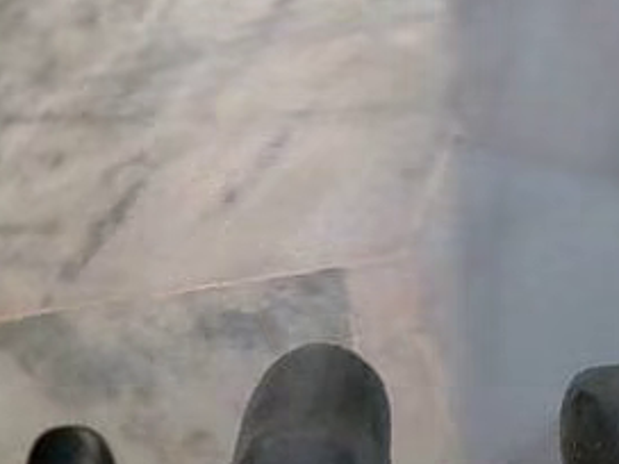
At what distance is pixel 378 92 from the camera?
675mm

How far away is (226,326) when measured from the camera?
66.7cm

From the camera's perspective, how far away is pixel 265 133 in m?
0.688

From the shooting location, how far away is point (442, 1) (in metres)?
0.678

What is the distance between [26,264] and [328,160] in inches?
9.55

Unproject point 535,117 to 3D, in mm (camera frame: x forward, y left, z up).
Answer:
(648, -158, 79)

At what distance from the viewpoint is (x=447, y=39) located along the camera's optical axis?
2.204ft

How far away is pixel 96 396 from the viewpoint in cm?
67.7

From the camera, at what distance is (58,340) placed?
69.2cm

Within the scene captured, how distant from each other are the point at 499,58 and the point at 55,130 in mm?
335

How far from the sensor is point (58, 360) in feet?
2.260

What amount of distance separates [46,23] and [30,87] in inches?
1.99

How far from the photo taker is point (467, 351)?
627mm

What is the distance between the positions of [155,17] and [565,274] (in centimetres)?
35.9

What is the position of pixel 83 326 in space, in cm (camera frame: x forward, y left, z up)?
(69.0, 16.7, -7.2)

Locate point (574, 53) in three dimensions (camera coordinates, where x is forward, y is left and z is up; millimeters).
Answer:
(651, -185, 123)

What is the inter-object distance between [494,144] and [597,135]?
0.070 m

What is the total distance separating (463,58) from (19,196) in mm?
347
